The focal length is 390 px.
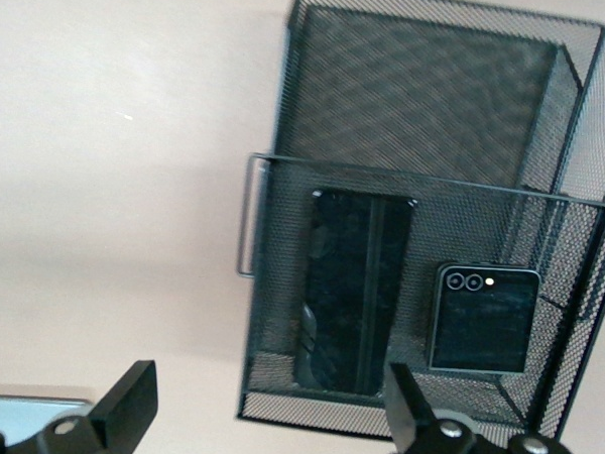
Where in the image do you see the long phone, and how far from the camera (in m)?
(355, 291), 0.281 m

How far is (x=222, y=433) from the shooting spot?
0.473 metres

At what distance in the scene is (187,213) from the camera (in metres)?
0.413

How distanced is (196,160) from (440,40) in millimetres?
264

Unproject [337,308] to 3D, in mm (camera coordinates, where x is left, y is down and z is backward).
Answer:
(-25, 59, -285)

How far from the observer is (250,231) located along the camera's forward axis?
0.415 m

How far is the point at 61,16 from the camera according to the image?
373mm

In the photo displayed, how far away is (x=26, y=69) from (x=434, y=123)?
40.8 cm

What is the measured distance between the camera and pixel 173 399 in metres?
0.463

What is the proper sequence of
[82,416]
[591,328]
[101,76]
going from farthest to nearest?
[101,76]
[591,328]
[82,416]

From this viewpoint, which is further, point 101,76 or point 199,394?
point 199,394

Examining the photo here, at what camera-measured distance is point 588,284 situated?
282 mm

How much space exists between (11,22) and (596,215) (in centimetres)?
53.5

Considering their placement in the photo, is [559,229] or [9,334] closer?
[559,229]

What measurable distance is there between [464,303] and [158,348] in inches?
13.46

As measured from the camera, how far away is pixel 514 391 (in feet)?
1.106

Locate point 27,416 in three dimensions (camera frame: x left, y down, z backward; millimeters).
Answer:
(336, 231, -468)

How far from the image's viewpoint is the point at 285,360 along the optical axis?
1.018 feet
